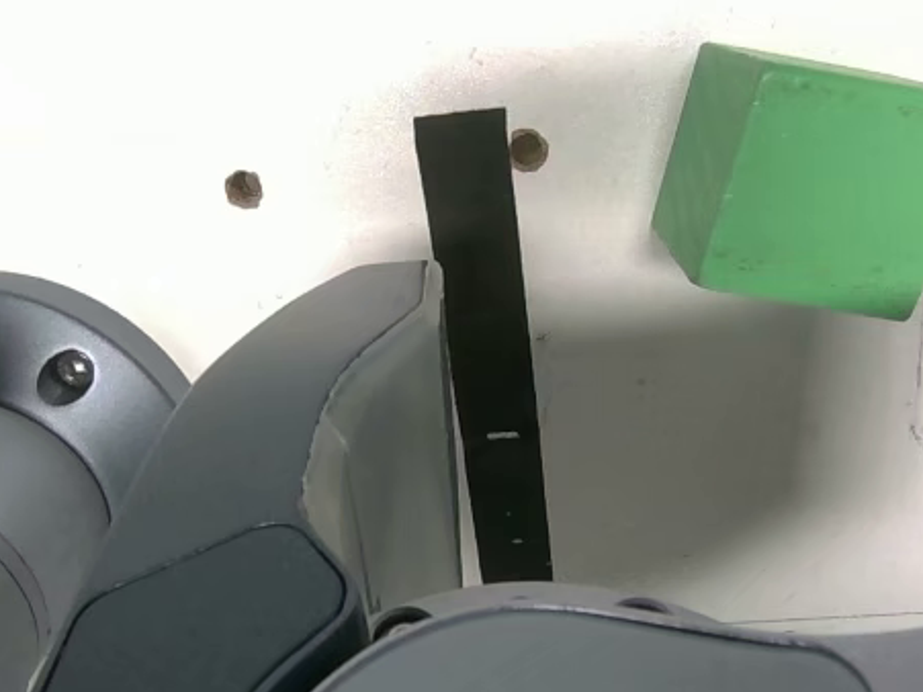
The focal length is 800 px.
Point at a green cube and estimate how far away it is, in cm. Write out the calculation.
Location: (817, 179)
Edges: (796, 302), (846, 68)
Apparent span = sqrt((846 - 796)^2 + (302 - 68)^2) = 239 px
Physical span ≈ 4.0 cm
Depth = focal length * physical span / apparent span = 800 * 4.0 / 239 = 13.4 cm
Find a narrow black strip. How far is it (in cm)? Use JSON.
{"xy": [463, 152], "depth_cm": 17.4}
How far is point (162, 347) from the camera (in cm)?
19.8
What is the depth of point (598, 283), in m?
0.185
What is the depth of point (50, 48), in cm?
16.9
